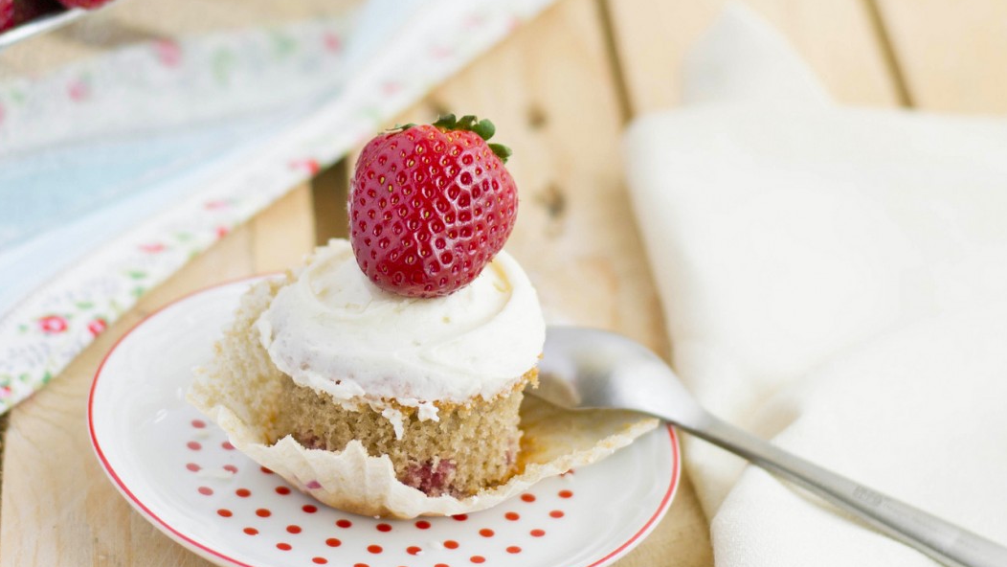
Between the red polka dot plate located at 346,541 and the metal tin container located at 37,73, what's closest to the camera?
The red polka dot plate
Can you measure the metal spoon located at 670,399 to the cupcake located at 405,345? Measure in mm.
72 millimeters
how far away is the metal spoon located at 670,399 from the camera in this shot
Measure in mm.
557 millimeters
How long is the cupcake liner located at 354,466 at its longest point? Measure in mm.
95 millimeters
